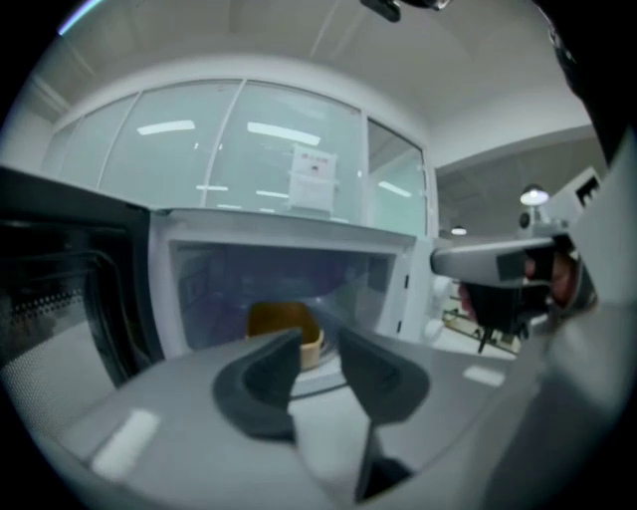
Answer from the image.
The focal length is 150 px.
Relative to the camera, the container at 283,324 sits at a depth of 0.306 meters.
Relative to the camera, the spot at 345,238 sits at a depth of 0.171 meters.
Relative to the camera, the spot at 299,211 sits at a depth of 0.946 meters.
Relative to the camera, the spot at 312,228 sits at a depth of 0.155 meters.
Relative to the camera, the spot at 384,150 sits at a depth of 1.320 meters.
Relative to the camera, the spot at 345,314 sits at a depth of 0.329 meters.
